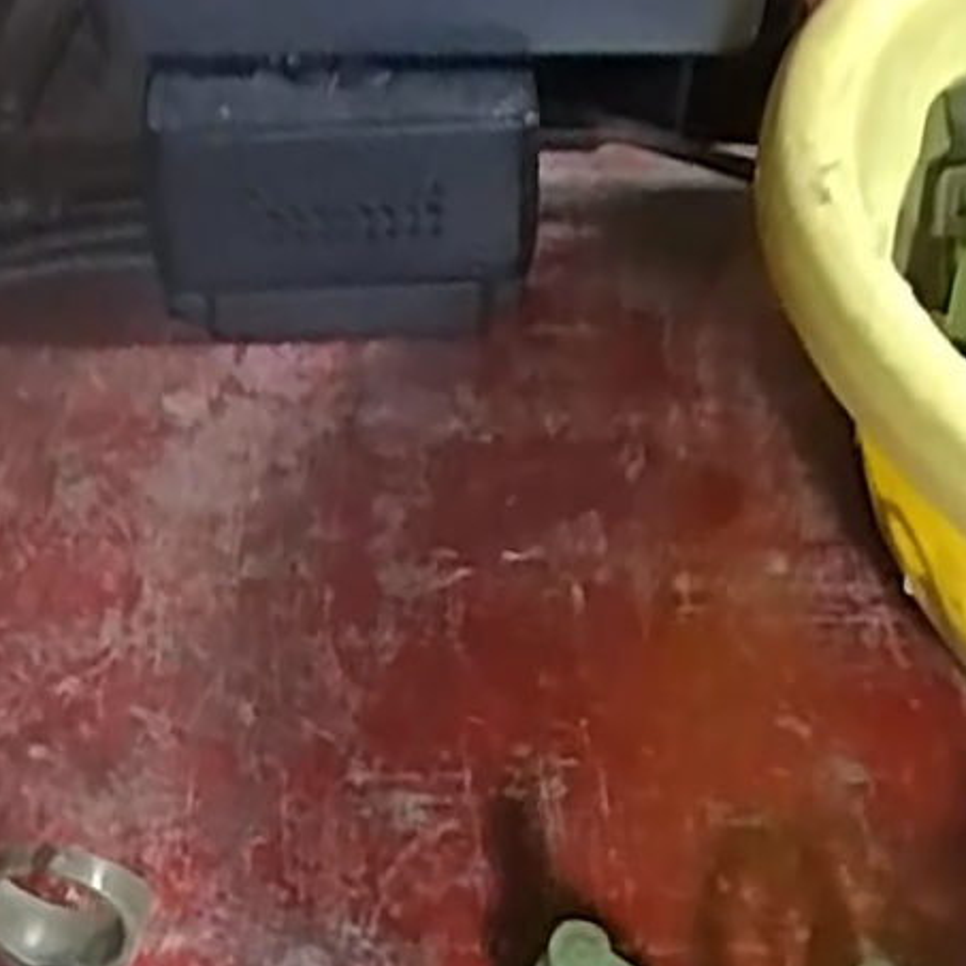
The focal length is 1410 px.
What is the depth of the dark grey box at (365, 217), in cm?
29.3
